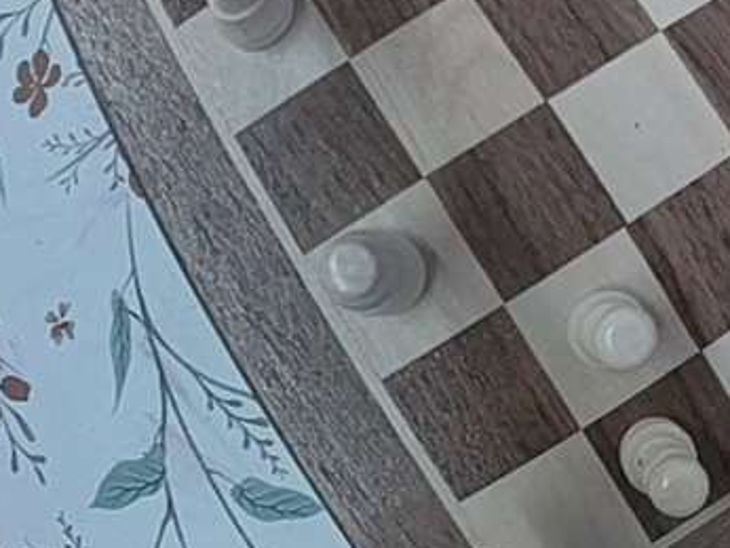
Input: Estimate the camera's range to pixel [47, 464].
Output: Approx. 7.4 in
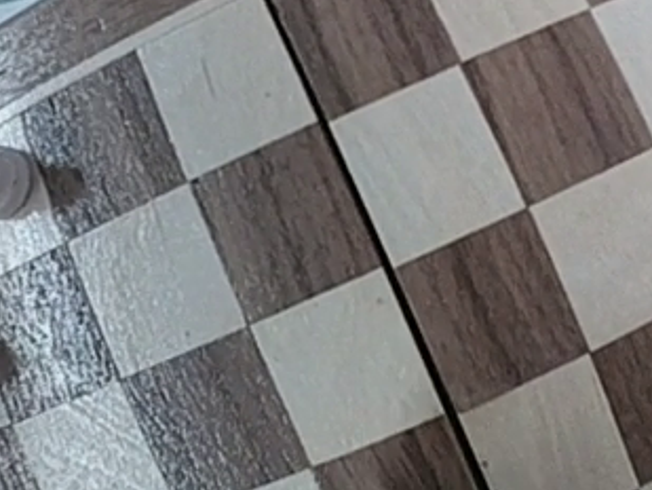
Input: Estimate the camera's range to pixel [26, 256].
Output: Approx. 5.7 in
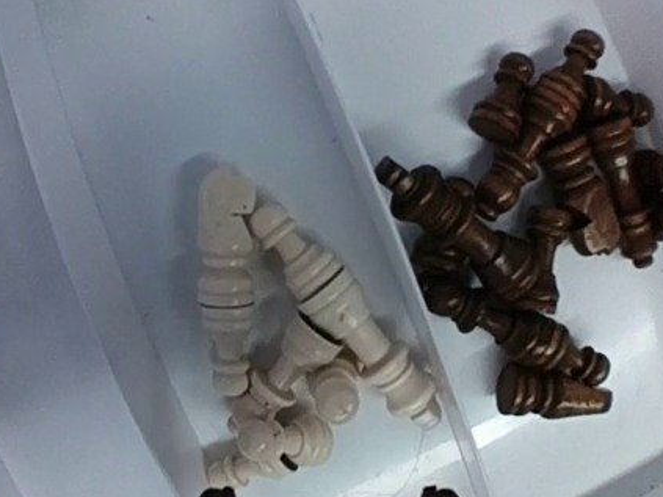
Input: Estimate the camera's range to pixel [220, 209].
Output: Approx. 5.6 in
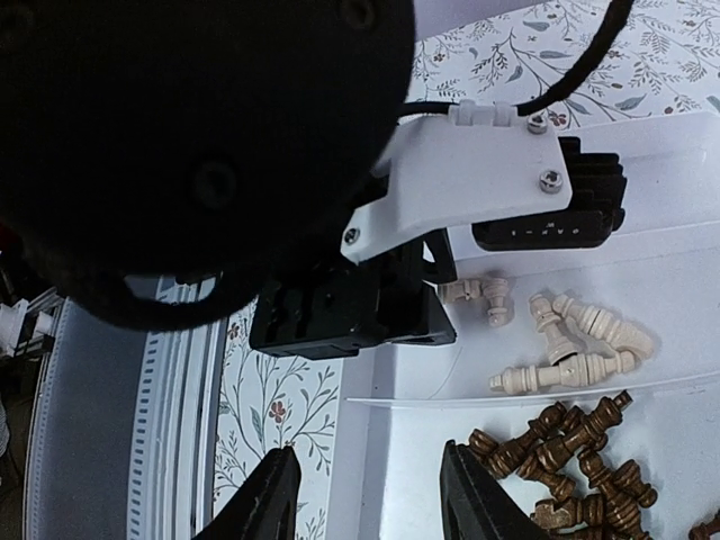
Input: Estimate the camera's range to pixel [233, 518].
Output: Approx. 2.4 in
